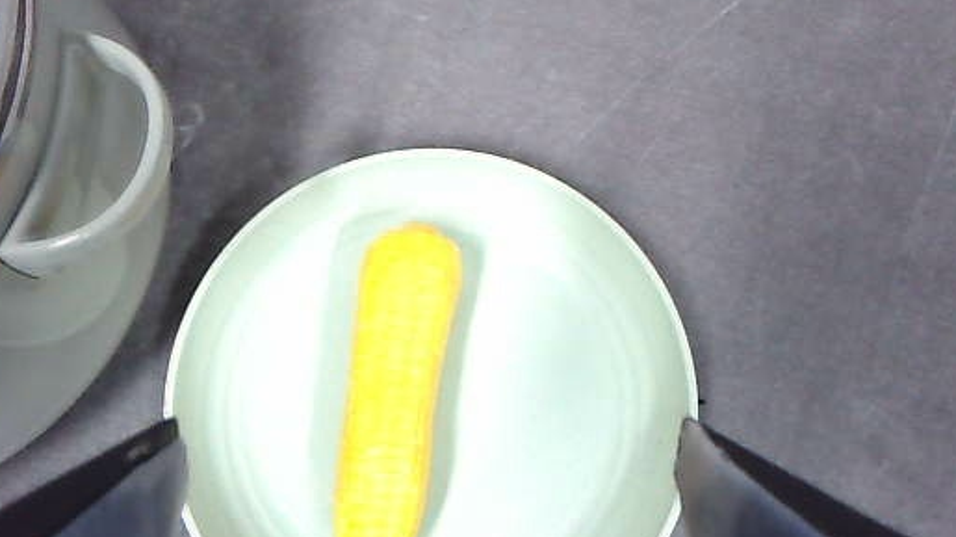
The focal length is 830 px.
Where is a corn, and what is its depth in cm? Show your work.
Location: (396, 392)
Edge pixels: (345, 398), (435, 413)
Size in the image = √((435 - 345)² + (413 - 398)²) = 91 px
Actual size ≈ 3.4 cm
Distance from the camera = focal length × actual size / size in the image = 830 × 3.4 / 91 = 31.0 cm
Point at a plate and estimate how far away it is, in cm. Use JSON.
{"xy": [567, 392], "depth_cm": 33.7}
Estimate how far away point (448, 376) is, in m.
0.341
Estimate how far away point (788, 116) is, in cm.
37.1
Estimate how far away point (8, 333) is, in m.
0.258
